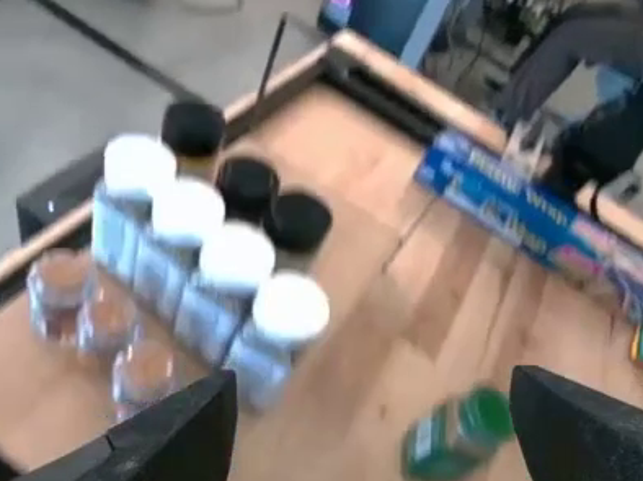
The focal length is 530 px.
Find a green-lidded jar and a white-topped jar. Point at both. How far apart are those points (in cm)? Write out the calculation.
Green-lidded jar: at (452, 439), depth ≈ 38.8 cm
White-topped jar: at (239, 255), depth ≈ 32.3 cm
Offset in the image plane ≈ 19.6 cm
Depth offset = 38.8 - 32.3 = 6.5 cm
Straight-line distance = √(offset in the image plane² + depth offset²) = √(19.6² + 6.5²) = 20.6 cm
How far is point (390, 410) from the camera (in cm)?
48.2
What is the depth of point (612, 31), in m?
2.059
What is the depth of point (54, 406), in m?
0.341
